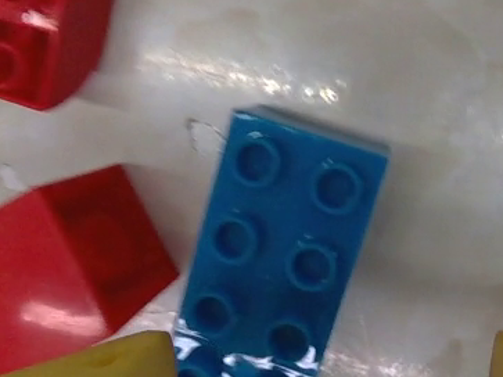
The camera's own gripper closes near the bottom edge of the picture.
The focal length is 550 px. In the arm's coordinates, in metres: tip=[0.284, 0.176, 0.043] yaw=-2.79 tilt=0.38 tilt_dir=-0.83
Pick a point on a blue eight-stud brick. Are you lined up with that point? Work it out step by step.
Blue eight-stud brick: at (281, 272)
Where the gripper would land: (345, 319)
Error right in the image ≈ -0.013 m
Error up in the image ≈ 0.009 m
Image right, in the arm's axes = (cos(yaw), sin(yaw)) = (cos(-2.79), sin(-2.79)) = (-0.939, -0.344)
Image up, in the arm's axes = (-sin(yaw), cos(yaw)) = (0.344, -0.939)
Move = error right × image right + error up × image up = -0.013 × (-0.939, -0.344) + 0.009 × (0.344, -0.939) = (0.015, -0.004) m
New position = tip + move = (0.284, 0.176) + (0.015, -0.004) = (0.299, 0.172) m
Length of the move = √(0.015² + (-0.004)²) = 0.016 m
Lined up (within 0.02 m)? 0.016 < 0.02, so yes
